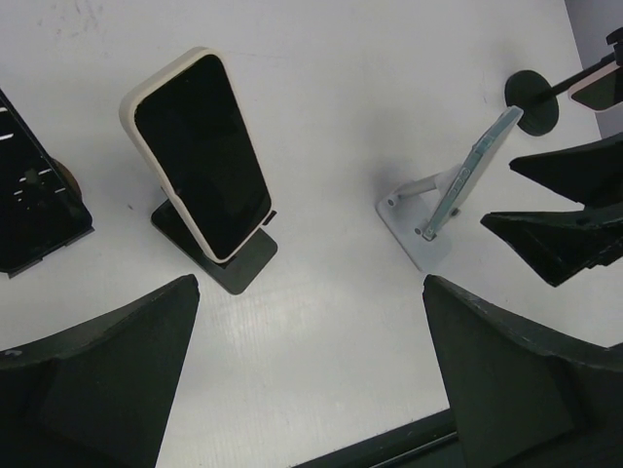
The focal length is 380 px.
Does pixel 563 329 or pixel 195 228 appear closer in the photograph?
pixel 195 228

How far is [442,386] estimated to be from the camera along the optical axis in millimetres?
463

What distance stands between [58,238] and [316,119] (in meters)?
0.296

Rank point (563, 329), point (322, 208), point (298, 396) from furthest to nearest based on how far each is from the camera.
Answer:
1. point (563, 329)
2. point (322, 208)
3. point (298, 396)

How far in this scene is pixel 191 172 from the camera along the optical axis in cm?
24.6

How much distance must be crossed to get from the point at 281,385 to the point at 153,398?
29.4 cm

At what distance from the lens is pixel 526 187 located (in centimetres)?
59.1

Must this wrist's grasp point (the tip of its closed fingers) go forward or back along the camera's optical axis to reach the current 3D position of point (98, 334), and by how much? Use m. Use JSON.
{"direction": "back", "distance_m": 0.062}

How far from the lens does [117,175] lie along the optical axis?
0.357m

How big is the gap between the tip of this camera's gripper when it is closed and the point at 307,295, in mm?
267

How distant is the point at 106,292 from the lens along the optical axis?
0.336 metres

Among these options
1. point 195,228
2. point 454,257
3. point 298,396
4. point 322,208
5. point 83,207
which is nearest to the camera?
point 195,228

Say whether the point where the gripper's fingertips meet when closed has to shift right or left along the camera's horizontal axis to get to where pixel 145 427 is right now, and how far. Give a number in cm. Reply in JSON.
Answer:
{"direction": "left", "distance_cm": 4.5}

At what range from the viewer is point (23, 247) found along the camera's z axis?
0.924 feet

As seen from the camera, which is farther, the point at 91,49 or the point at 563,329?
the point at 563,329

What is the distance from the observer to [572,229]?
0.280 meters

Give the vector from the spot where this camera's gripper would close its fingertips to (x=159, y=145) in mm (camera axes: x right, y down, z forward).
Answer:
(-88, -71, 70)

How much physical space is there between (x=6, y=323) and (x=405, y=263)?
0.400 metres

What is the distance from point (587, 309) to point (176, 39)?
2.279ft

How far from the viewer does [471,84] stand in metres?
0.583

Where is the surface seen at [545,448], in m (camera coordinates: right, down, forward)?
(0.044, 0.040, 0.072)

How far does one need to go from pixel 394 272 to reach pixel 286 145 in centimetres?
19.7

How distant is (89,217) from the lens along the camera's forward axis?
30.3 cm

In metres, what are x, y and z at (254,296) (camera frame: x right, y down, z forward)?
(-0.060, 0.058, 0.390)

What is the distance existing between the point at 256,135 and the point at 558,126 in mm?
549

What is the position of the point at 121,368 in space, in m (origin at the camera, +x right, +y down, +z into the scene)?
(-0.047, 0.031, 0.092)

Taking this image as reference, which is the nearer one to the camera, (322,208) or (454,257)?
(322,208)
